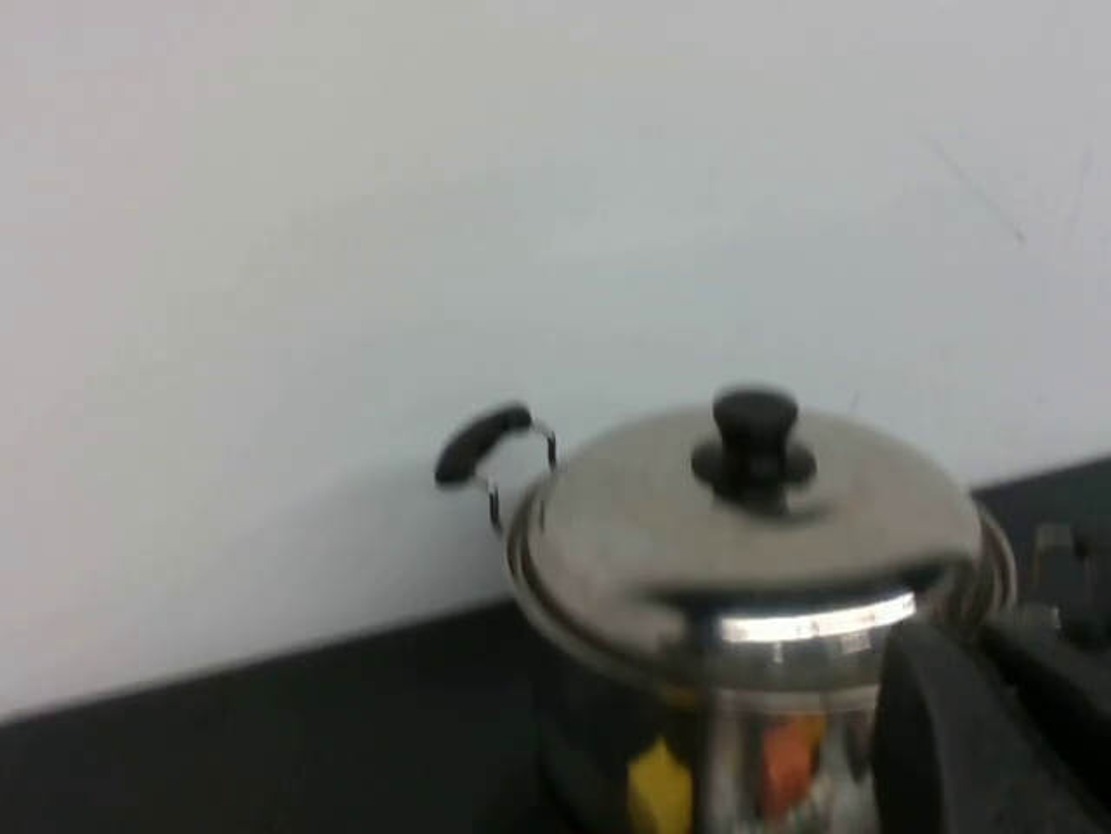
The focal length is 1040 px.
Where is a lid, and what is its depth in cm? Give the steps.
Location: (742, 542)
Edge pixels: (517, 518), (975, 559)
Span in the image = sqrt((975 - 517)**2 + (559 - 518)**2) = 460 px
Real span ~ 21.3 cm
Depth = focal length * real span / span in the image = 1040 * 21.3 / 460 = 48.2 cm
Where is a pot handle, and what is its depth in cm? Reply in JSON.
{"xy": [479, 435], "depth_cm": 59.2}
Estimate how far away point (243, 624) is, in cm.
63.5
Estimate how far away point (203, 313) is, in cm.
54.3
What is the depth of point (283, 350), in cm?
56.4
